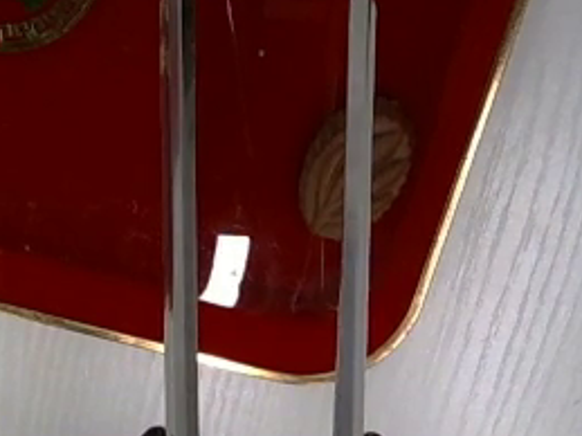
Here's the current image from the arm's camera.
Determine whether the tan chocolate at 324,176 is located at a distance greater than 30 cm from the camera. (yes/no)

no

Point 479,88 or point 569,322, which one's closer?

point 479,88

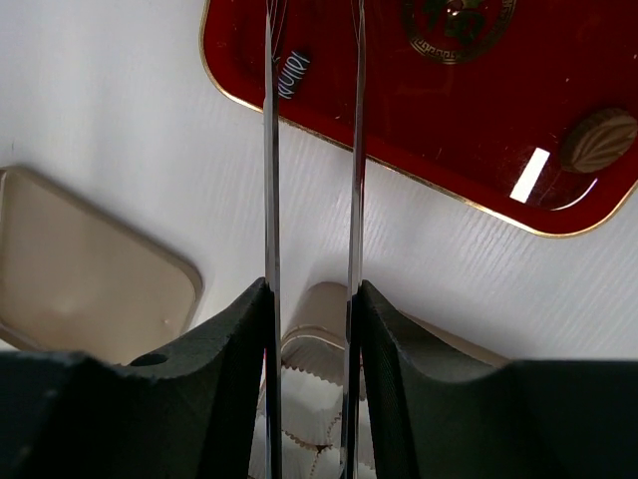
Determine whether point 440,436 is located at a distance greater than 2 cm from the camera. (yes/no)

yes

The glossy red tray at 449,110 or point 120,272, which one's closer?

the glossy red tray at 449,110

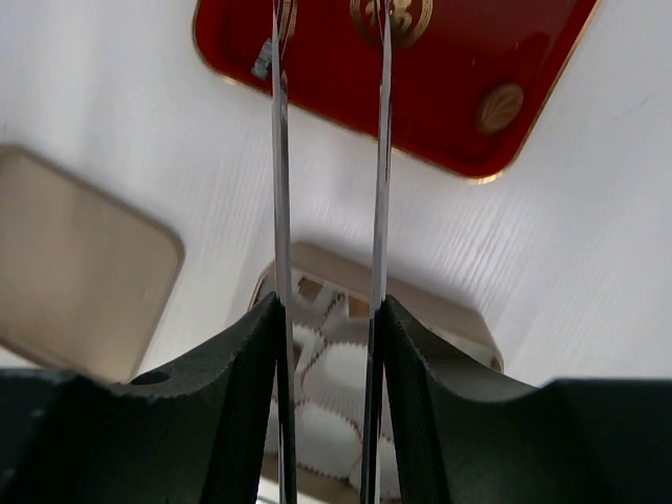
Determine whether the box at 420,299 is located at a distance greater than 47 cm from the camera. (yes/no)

no

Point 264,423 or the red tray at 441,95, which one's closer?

point 264,423

